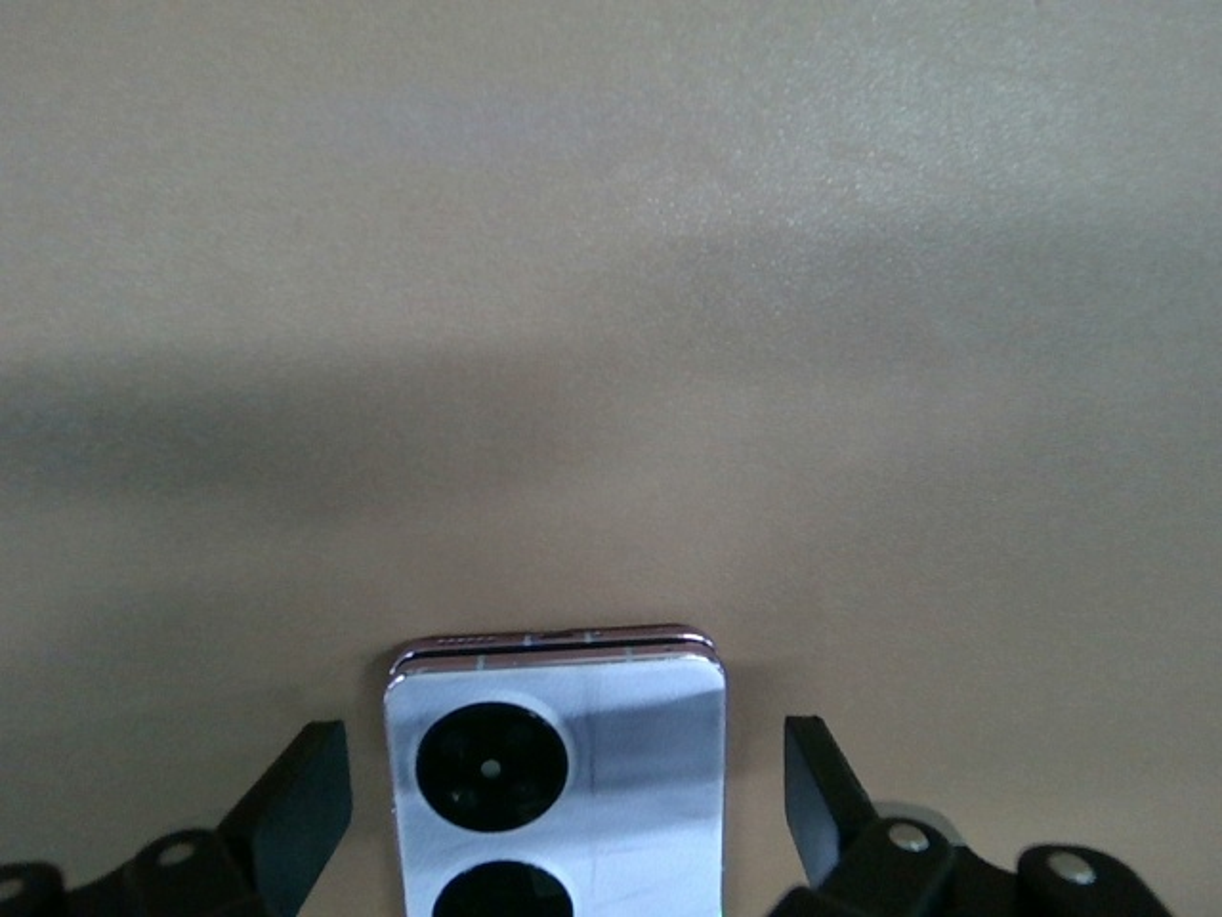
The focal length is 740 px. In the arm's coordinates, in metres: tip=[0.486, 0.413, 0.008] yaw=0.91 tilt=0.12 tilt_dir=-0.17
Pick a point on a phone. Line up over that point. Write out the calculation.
Phone: at (558, 759)
Spot straight below the gripper: (567, 730)
Gap right in the picture ≈ -0.002 m
Gap up in the picture ≈ 0.000 m
Picture right, in the arm's axes = (cos(yaw), sin(yaw)) = (cos(0.91), sin(0.91)) = (0.614, 0.790)
Picture up, in the arm's axes = (-sin(yaw), cos(yaw)) = (-0.790, 0.614)
Move = gap right × picture right + gap up × picture up = -0.002 × (0.614, 0.790) + 0.000 × (-0.790, 0.614) = (-0.001, -0.002) m
Goal = tip + move = (0.486, 0.413) + (-0.001, -0.002) = (0.485, 0.411) m
Distance to move = √((-0.001)² + (-0.002)²) = 0.002 m
Lined up already (within 0.02 m)? 0.002 < 0.02, so yes
